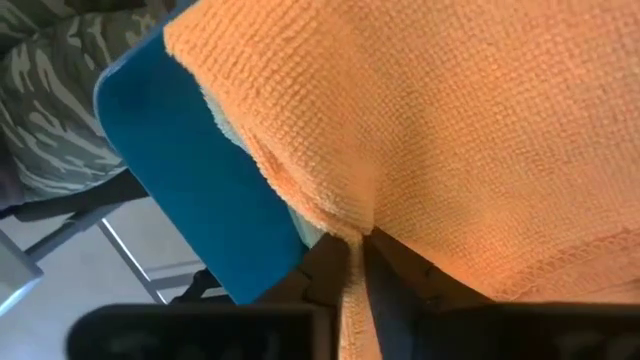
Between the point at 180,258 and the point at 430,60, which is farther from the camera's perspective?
the point at 180,258

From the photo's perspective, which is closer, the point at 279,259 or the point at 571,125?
the point at 571,125

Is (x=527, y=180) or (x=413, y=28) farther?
(x=527, y=180)

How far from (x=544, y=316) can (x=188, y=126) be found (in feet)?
0.43

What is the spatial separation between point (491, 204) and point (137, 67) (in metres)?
0.13

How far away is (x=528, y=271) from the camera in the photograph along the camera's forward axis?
127mm

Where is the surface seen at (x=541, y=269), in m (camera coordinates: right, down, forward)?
(0.086, 0.035, 0.126)

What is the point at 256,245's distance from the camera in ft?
0.51

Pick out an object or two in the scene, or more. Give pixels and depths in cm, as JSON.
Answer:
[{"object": "tray", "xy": [190, 159], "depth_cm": 13.4}, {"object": "orange towel", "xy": [470, 130], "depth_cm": 10.4}]

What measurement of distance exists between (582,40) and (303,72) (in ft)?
0.27

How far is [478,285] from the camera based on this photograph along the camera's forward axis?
129 millimetres

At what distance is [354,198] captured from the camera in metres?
0.10

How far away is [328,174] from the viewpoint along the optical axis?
0.10 meters

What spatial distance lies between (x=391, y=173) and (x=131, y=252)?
4.858 ft

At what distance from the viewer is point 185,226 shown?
0.426 feet

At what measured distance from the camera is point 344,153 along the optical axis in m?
0.10

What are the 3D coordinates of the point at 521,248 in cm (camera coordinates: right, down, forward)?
(7.6, 2.6, 12.4)

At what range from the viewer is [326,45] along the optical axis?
0.280 ft
